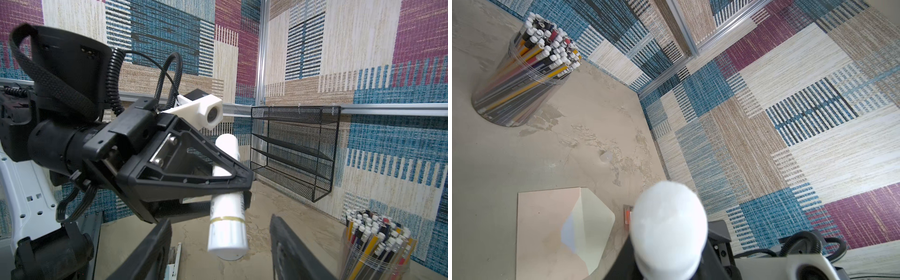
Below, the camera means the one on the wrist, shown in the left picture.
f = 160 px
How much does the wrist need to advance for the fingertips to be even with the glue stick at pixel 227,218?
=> 0.007 m
